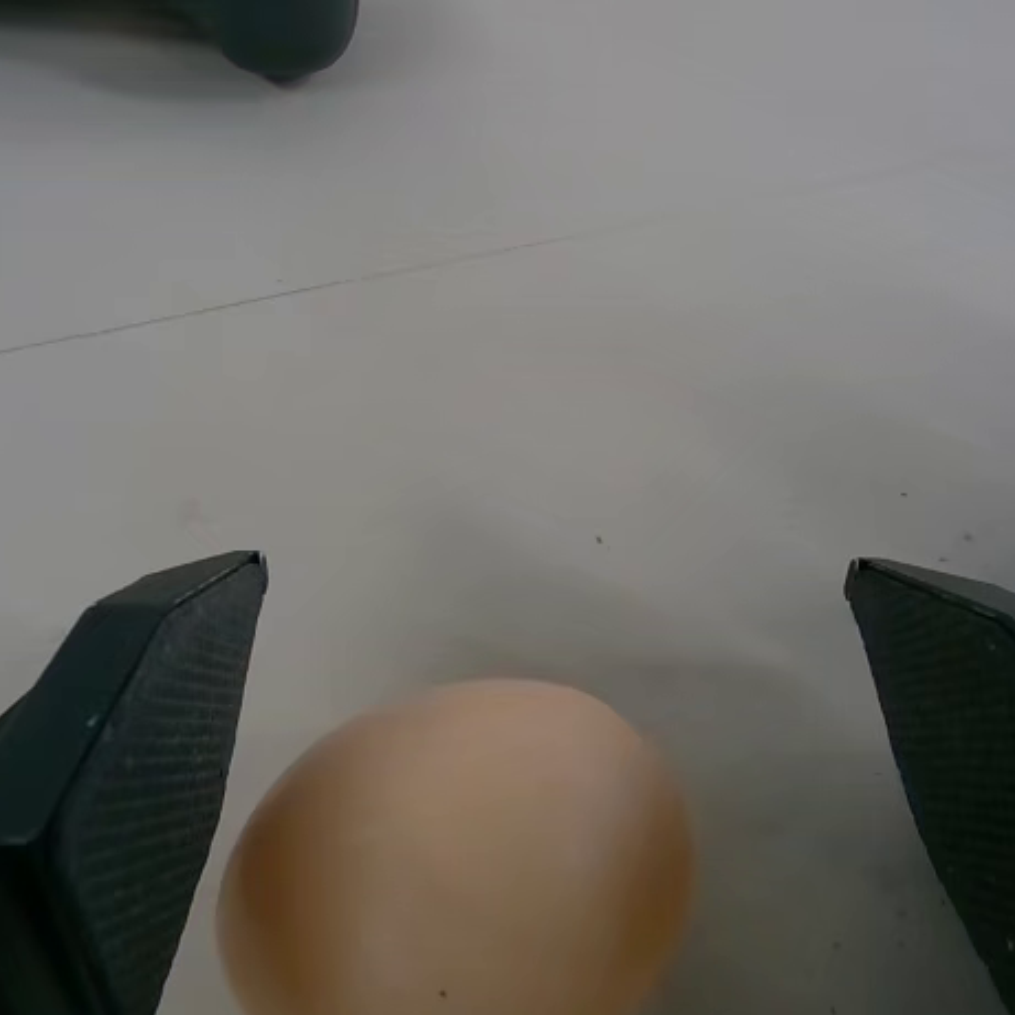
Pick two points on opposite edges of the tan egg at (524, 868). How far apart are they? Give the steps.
Physical size ≈ 4.7 cm
Edge pixels: (227, 868), (692, 868)
Size in the image = 692 - 227 = 465 px
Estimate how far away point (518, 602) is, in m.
0.14
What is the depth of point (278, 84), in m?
0.25
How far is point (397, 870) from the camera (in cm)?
7.7
